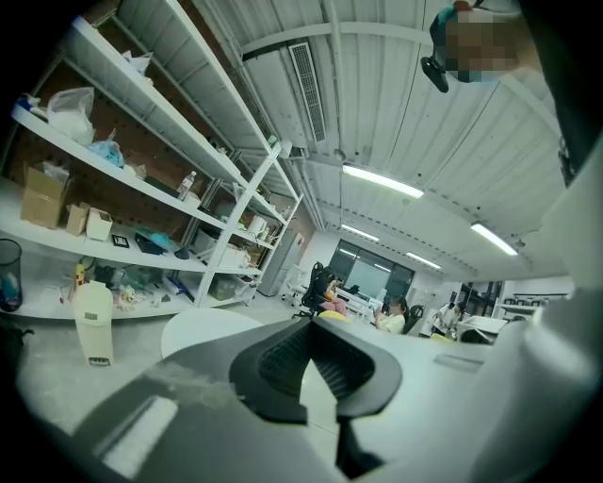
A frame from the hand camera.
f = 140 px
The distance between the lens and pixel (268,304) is 2.39 meters.
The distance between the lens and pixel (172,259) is 0.82 meters.
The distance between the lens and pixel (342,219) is 4.37 meters.
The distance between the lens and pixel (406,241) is 3.36 meters.
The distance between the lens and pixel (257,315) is 1.84 meters.
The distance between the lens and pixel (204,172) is 1.22 meters.
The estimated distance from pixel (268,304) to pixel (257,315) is 0.55 meters.
